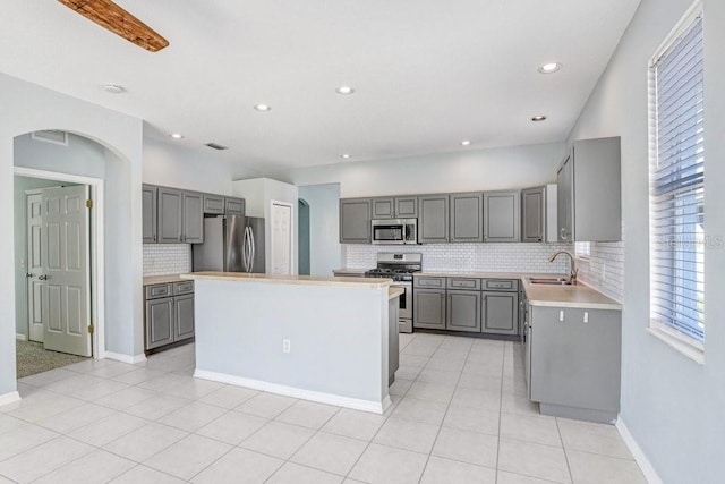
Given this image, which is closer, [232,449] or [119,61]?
[232,449]

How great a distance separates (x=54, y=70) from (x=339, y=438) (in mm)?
3658

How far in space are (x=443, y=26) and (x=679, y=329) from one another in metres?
2.20

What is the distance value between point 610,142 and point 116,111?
4641mm

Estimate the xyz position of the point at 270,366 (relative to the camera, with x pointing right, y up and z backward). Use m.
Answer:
(-0.84, -1.13, -3.37)

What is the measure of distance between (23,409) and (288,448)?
7.56 ft

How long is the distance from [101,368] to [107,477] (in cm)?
229

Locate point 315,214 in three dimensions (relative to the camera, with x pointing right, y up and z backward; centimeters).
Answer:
(-115, 66, -910)

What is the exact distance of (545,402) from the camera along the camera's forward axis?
2855 mm

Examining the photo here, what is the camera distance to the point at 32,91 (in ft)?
10.7

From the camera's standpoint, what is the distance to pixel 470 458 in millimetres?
2305

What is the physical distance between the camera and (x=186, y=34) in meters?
2.52

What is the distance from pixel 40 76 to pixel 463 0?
3.46m

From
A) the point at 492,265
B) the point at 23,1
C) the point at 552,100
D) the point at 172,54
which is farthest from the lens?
the point at 492,265

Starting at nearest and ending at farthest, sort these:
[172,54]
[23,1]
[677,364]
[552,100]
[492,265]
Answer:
[677,364] → [23,1] → [172,54] → [552,100] → [492,265]

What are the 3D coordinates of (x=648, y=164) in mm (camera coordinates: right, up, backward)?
(1653, 445, -2150)

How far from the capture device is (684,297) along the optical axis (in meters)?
1.80

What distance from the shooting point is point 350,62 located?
292 cm

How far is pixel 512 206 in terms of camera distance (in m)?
5.24

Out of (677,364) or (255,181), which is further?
(255,181)

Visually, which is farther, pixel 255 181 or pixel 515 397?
pixel 255 181

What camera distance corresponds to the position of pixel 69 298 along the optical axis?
14.7 feet

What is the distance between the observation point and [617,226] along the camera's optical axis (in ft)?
8.56
